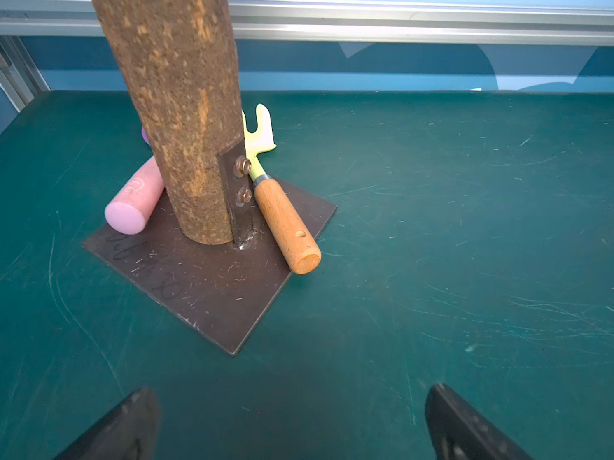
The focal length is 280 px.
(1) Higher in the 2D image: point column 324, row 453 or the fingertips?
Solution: the fingertips
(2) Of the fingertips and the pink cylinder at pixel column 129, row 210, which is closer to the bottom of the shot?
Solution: the fingertips
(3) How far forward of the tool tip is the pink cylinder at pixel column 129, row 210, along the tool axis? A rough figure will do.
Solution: 4 inches
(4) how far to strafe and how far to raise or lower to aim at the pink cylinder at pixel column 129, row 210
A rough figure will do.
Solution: 4 inches left, 0 inches up
